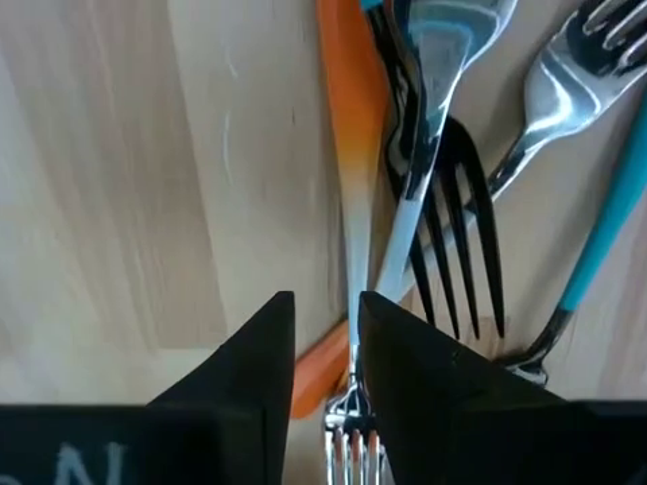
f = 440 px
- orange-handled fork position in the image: (352,148)
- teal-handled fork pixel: (638,160)
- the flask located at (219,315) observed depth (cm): Not in frame.
